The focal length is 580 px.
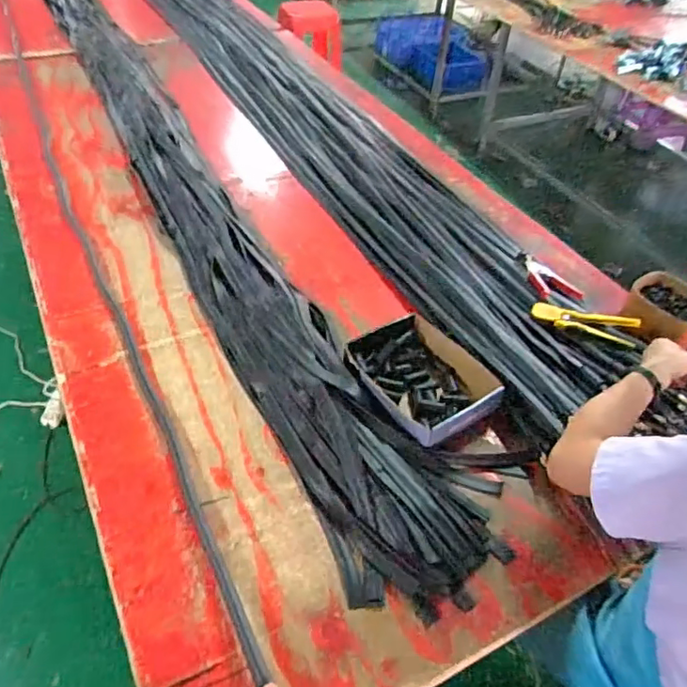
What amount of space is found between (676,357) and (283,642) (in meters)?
0.747

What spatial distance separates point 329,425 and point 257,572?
0.892 ft

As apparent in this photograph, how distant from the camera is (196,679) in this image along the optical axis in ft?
2.392

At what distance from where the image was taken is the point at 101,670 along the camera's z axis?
1366 millimetres

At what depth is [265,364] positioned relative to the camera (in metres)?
1.106

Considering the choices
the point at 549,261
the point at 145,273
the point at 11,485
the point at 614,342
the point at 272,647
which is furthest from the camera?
the point at 11,485

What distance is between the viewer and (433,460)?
96.4cm

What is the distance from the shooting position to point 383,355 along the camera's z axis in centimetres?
113.6

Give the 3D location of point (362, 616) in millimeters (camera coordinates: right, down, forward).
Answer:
(26, 384, 798)

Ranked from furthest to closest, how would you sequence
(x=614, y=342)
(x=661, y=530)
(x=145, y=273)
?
(x=145, y=273)
(x=614, y=342)
(x=661, y=530)

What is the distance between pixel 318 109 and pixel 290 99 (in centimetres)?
13.5

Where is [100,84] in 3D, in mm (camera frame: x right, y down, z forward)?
(-809, -860, 1956)

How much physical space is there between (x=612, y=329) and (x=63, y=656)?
1453mm

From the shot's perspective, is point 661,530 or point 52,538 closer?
point 661,530

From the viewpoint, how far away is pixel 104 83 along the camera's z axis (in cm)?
195.5

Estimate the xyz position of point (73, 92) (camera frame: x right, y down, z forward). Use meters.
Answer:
(-0.880, -0.816, 1.919)

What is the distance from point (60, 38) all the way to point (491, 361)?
214.3 cm

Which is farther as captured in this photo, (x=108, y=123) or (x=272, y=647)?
(x=108, y=123)

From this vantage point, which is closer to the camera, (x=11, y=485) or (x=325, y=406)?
(x=325, y=406)

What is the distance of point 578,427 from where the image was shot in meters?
0.862

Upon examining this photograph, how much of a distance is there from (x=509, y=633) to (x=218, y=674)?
40.0 cm

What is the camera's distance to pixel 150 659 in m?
0.738

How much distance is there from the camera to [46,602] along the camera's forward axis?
1.440 meters
